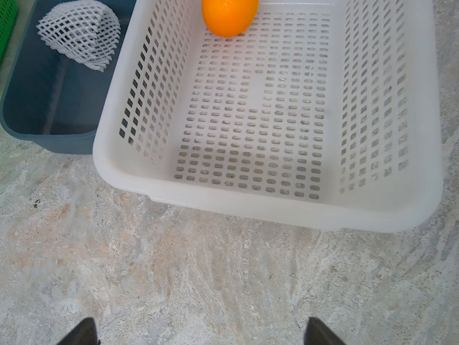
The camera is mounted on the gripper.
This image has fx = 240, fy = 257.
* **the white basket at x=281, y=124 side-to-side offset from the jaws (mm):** right by 102
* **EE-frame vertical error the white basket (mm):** up by 19
